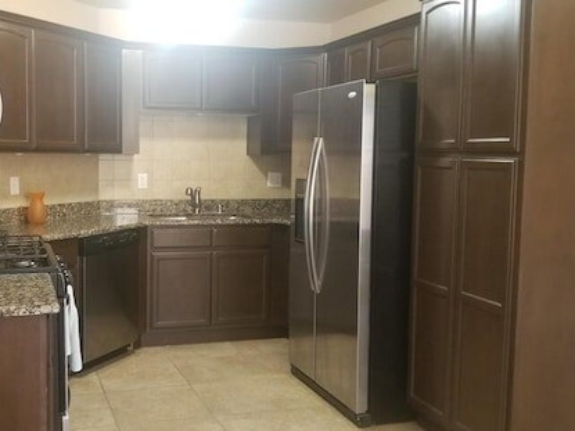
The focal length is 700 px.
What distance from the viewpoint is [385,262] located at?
350cm

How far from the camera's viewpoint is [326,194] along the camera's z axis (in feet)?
12.1

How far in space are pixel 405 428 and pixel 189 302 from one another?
72.6 inches

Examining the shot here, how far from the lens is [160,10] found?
4.96 meters

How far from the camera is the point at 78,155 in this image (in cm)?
483

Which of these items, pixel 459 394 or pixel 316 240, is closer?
pixel 459 394

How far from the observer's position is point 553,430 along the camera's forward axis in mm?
2941

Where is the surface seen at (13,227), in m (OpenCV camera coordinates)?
(-1.68, 0.08, 4.19)

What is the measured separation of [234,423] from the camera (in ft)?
11.5

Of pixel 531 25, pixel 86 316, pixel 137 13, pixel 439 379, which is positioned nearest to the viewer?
pixel 531 25

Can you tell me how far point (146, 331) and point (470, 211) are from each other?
8.50 ft

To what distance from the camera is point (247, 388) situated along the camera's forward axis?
4.04m

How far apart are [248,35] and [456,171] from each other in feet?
8.74

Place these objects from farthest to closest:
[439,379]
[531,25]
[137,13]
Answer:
[137,13], [439,379], [531,25]

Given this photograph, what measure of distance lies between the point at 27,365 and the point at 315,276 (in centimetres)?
198

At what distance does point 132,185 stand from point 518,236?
3.15 meters

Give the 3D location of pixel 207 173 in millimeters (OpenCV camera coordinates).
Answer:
(-621, -321, 5392)

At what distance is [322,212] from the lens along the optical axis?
12.3ft

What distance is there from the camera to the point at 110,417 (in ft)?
11.5

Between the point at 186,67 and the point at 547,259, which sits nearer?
the point at 547,259

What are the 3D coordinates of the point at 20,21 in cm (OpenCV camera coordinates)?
(-152, -111, 389)

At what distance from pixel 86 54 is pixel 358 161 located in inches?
79.5
